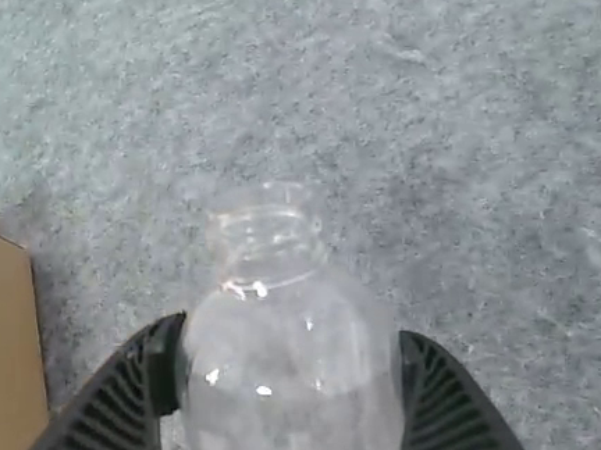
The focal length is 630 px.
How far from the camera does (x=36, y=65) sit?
0.354 m

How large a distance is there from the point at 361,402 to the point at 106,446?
5.5 centimetres

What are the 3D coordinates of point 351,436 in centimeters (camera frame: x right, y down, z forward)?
(1.1, 4.6, 13.4)

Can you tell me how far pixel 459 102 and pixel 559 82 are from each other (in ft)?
0.121

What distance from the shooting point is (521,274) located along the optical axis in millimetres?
212

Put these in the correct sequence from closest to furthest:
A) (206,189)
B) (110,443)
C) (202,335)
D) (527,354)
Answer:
1. (110,443)
2. (202,335)
3. (527,354)
4. (206,189)

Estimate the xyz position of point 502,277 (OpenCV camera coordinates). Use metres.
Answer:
(0.070, 0.018, 0.214)

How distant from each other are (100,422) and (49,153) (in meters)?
0.251

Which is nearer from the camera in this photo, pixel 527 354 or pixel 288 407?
pixel 288 407

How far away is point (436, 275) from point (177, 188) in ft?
0.408

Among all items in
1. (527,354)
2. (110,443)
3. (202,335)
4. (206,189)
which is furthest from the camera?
(206,189)

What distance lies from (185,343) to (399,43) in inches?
7.17

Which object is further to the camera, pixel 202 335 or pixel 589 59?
pixel 589 59

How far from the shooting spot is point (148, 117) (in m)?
0.307

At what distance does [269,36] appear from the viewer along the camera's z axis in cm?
29.8

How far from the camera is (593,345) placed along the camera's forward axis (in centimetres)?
19.5

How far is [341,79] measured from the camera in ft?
0.895

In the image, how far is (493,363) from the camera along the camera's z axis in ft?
0.667

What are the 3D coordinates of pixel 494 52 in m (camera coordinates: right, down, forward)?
(0.077, -0.069, 0.250)

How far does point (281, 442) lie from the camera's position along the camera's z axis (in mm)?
134

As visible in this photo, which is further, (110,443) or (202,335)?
(202,335)

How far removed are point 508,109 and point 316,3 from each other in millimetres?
109

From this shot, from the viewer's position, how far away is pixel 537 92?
0.776ft
